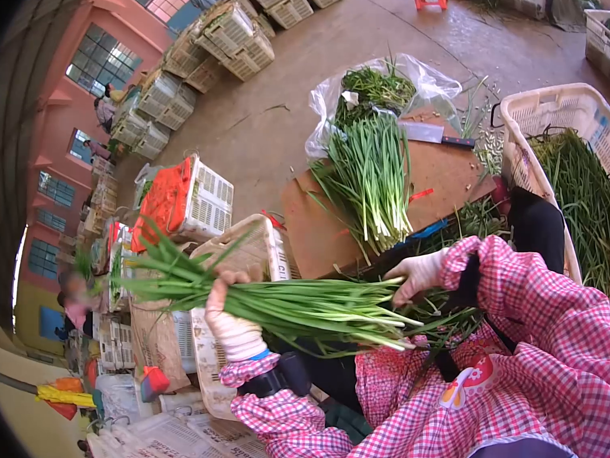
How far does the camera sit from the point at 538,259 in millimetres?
233

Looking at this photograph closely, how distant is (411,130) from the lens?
2.193ft

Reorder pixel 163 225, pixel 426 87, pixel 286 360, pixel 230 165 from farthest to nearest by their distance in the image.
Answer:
pixel 230 165 > pixel 163 225 > pixel 426 87 > pixel 286 360

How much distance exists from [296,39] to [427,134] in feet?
7.295

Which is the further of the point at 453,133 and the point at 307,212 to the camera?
the point at 307,212

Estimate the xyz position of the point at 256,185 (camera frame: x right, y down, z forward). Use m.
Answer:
(-0.300, -0.261, 1.492)

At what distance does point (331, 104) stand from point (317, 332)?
950 mm

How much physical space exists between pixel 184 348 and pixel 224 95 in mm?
2485

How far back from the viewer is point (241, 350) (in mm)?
328

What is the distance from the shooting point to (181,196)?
112.4 cm

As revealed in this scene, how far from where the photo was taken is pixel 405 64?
32.29 inches

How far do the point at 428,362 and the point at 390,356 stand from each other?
0.274ft

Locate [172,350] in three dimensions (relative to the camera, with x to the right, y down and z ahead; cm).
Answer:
(-64.5, 57.7, 96.3)

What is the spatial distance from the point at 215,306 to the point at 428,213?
528mm

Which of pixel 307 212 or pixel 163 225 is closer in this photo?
pixel 307 212

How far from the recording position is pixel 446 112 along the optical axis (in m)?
0.819

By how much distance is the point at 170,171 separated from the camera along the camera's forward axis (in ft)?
4.432

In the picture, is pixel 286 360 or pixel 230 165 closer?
pixel 286 360

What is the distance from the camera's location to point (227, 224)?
1411mm

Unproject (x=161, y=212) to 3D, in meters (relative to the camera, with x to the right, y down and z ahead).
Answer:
(-0.804, -0.088, 1.219)

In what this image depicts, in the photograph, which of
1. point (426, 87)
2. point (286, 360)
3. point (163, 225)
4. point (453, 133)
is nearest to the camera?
point (286, 360)

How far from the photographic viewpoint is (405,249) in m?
0.709

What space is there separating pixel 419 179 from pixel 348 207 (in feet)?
0.707
